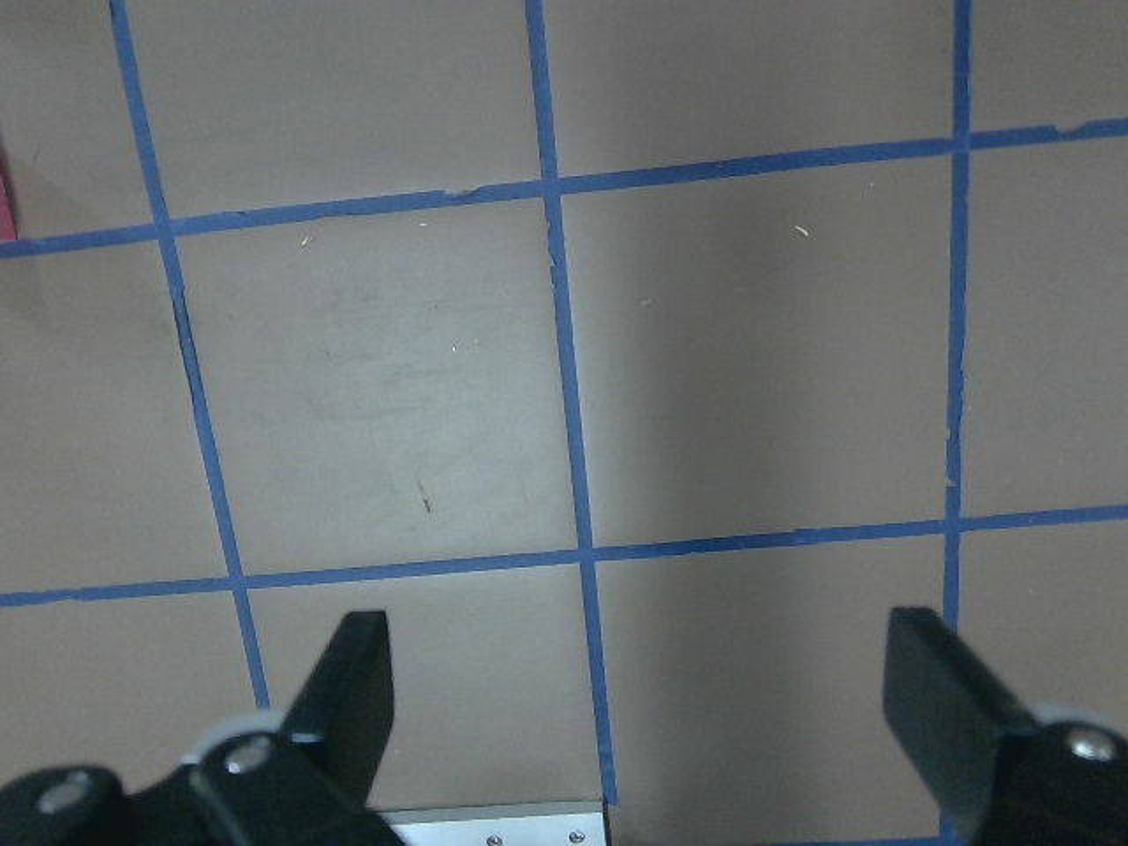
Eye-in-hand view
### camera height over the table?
The camera is at 50.6 centimeters.

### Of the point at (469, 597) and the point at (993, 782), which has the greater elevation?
The point at (993, 782) is higher.

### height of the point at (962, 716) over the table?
It's 40.4 centimeters up.

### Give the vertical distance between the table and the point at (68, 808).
It's 43.1 centimeters up.

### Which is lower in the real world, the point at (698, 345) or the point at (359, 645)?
It's the point at (698, 345).

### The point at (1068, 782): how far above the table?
Its height is 42.1 centimeters.

